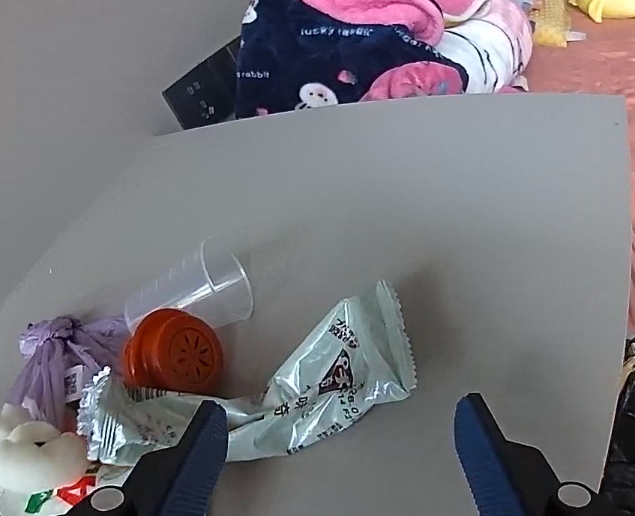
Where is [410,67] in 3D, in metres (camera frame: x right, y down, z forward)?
(0.090, -0.191, 0.425)

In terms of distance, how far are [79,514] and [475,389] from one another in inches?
5.18

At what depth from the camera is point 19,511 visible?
14.2 centimetres

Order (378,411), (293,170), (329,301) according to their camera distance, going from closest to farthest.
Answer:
(378,411), (329,301), (293,170)

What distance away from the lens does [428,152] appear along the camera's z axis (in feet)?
0.881

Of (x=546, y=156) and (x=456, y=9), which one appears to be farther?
(x=456, y=9)

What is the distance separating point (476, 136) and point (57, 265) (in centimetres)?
37.0

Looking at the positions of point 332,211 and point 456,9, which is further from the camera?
point 456,9

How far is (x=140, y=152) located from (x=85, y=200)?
0.288 ft

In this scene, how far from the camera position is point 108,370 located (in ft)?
0.489

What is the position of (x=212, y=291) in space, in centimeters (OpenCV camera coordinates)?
(-4.9, 1.5, 21.0)

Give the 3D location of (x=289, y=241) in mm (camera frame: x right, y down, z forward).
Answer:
(-16, -9, 257)

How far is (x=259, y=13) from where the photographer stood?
517 millimetres

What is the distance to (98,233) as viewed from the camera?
38.7 centimetres

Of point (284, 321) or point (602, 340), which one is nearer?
point (602, 340)

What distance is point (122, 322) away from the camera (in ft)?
0.848

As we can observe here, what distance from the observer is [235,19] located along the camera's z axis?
609 mm

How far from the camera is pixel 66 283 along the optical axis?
0.347 meters

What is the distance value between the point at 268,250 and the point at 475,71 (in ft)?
1.607

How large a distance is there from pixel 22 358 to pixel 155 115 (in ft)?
1.128

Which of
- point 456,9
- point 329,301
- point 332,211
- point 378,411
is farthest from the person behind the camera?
point 456,9

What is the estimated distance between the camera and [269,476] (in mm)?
158

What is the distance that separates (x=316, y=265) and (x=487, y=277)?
0.087m
